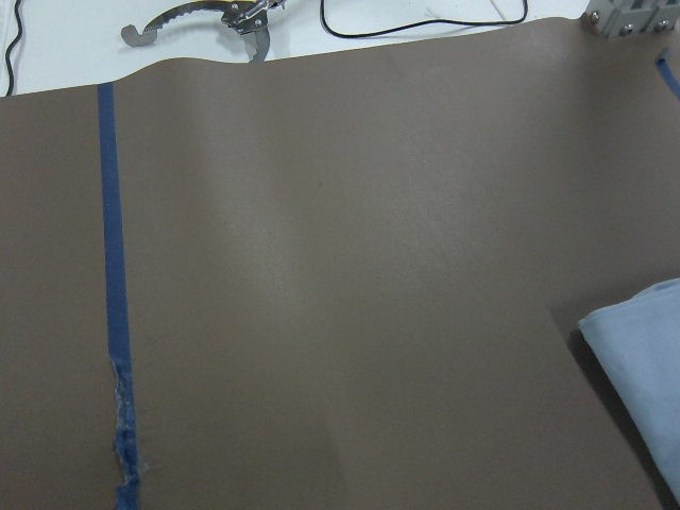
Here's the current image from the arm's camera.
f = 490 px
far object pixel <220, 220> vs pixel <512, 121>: Pixel <512, 121>
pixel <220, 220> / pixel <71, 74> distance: 32.8 cm
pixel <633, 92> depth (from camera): 35.9 cm
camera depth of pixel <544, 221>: 29.7 cm
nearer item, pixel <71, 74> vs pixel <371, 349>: Pixel <371, 349>
